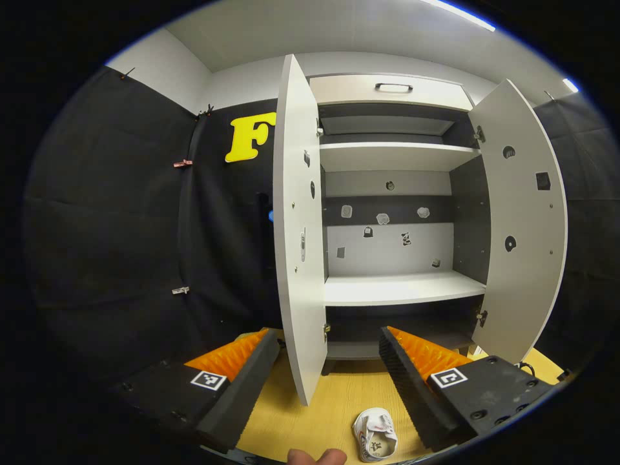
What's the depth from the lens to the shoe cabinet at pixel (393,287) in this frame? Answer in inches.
About 21.8 inches.
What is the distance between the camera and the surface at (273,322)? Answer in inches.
About 35.9 inches.
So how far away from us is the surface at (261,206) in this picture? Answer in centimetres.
About 91.2 centimetres.
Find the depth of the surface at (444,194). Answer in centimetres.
About 65.8 centimetres.
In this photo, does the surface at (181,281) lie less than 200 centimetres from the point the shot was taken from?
Yes.
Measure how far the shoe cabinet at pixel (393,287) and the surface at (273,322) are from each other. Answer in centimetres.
About 63.9 centimetres.
